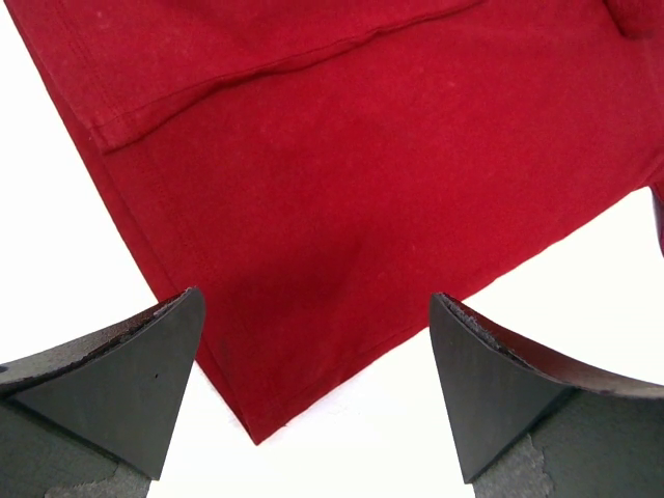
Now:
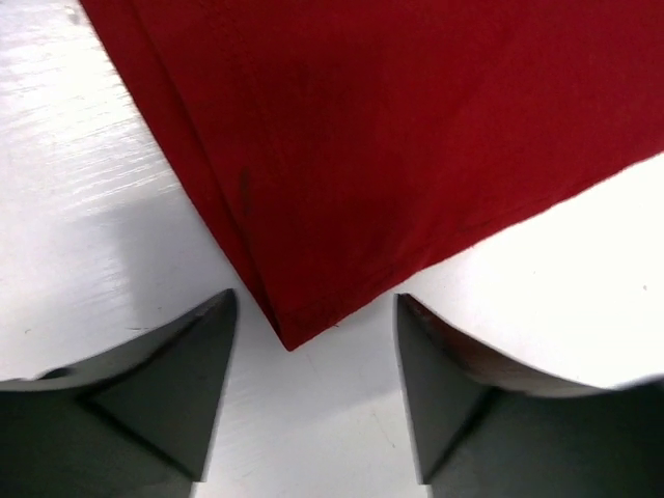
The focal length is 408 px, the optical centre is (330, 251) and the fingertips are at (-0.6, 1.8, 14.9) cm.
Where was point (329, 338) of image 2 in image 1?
[283, 434]
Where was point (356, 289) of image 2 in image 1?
[294, 401]
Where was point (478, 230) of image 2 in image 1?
[369, 354]
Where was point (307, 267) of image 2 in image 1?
[261, 387]
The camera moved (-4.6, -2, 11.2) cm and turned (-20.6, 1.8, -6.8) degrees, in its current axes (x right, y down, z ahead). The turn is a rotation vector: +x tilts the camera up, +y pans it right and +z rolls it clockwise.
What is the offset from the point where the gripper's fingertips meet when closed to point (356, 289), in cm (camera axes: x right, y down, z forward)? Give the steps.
Match in image 1: (294, 401)
Lens distortion: small
Corrected for the turn = (294, 401) rotated by (20.6, -1.8, 6.8) degrees = (275, 243)
Parallax in x = 275 − 356 = -81 px
Pixels from centre = 275 − 330 = -55 px
Depth = (focal length × move right − pixels from centre × move ahead) / parallax = (408 × (-4.6) − (-55) × 11.2) / (-81) = (-1876.8 − (-616)) / (-81) = -1260.8 / (-81) = 15.6 cm
Right of the camera = (x − centre x) × depth / focal length = (356 − 330) × 15.6 / 408 = 1.0 cm
Down from the camera = (y − centre y) × depth / focal length = (289 − 251) × 15.6 / 408 = 1.5 cm
From the fingertips = (right, down, depth) − fingertips = (1.0, 1.5, 15.6) − (-0.6, 1.8, 14.9) = (1.6, -0.3, 0.7) cm
Would the fingertips close on that exact spot? maybe
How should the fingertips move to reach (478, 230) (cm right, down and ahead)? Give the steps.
Match in image 1: (369, 354)
Lens distortion: small
Corrected for the turn = (369, 354) rotated by (20.6, -1.8, 6.8) degrees = (352, 208)
Parallax in x = 352 − 478 = -126 px
Pixels from centre = 352 − 330 = 22 px
Depth = (focal length × move right − pixels from centre × move ahead) / parallax = (408 × (-4.6) − 22 × 11.2) / (-126) = (-1876.8 − 246.4) / (-126) = -2123.2 / (-126) = 16.9 cm
Right of the camera = (x − centre x) × depth / focal length = (478 − 330) × 16.9 / 408 = 6.1 cm
Down from the camera = (y − centre y) × depth / focal length = (230 − 251) × 16.9 / 408 = -0.9 cm
From the fingertips = (right, down, depth) − fingertips = (6.1, -0.9, 16.9) − (-0.6, 1.8, 14.9) = (6.7, -2.7, 2.0) cm
Would the fingertips close on that exact spot? no
